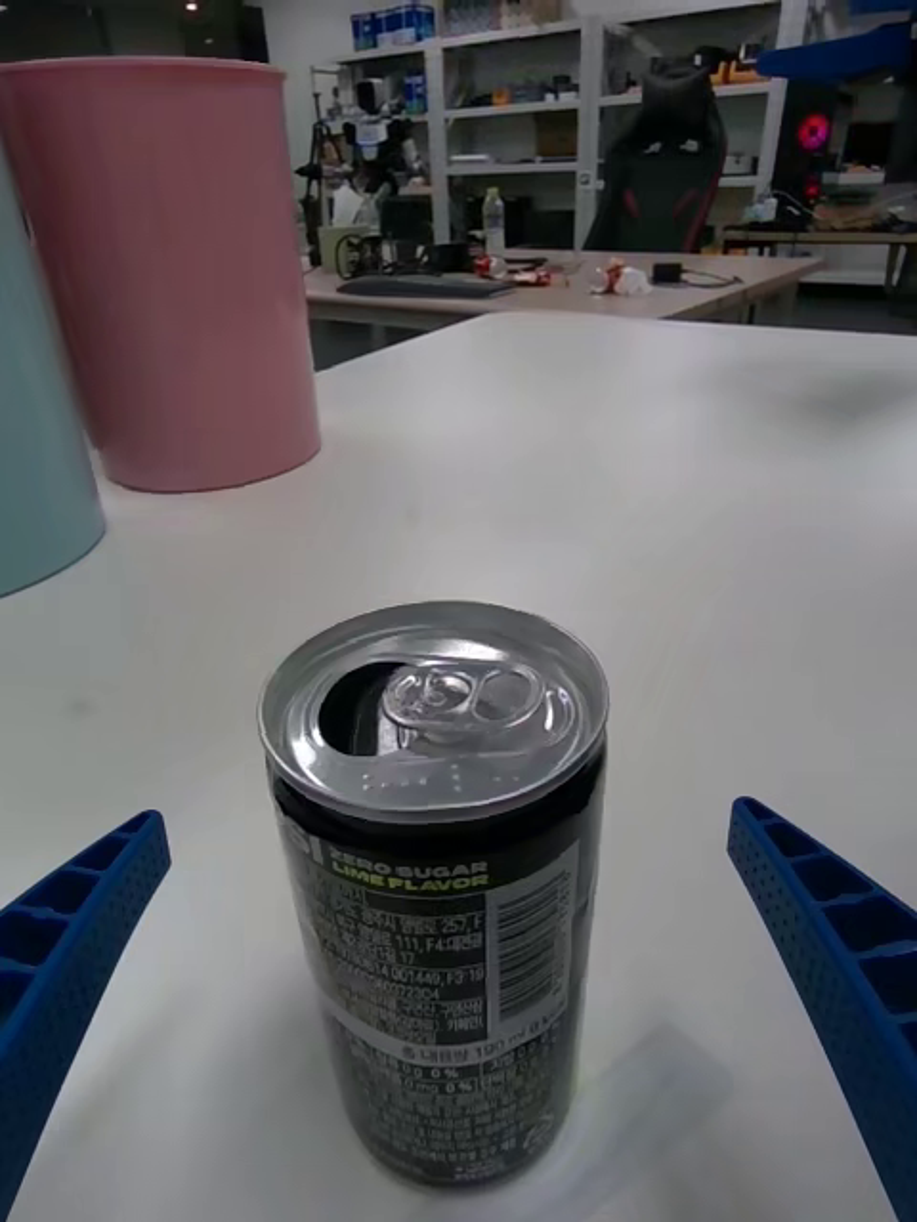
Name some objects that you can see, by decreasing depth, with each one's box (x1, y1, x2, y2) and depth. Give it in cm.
- white metal shelf: [336, 40, 437, 67]; 643.7 cm
- white metal shelf: [447, 160, 577, 178]; 627.5 cm
- white metal shelf: [445, 99, 579, 120]; 616.5 cm
- white metal shelf: [439, 19, 583, 50]; 584.8 cm
- white metal shelf: [615, 0, 781, 25]; 568.1 cm
- white metal shelf: [720, 176, 758, 189]; 563.0 cm
- white metal shelf: [602, 80, 772, 107]; 523.3 cm
- black computer tower: [772, 80, 850, 227]; 305.2 cm
- black gaming chair: [585, 67, 728, 252]; 277.2 cm
- clear plastic bottle: [483, 187, 506, 258]; 231.6 cm
- black keyboard: [338, 275, 514, 300]; 174.0 cm
- pink plastic bin: [0, 57, 319, 493]; 38.5 cm
- black soda can: [260, 603, 608, 1186]; 10.1 cm

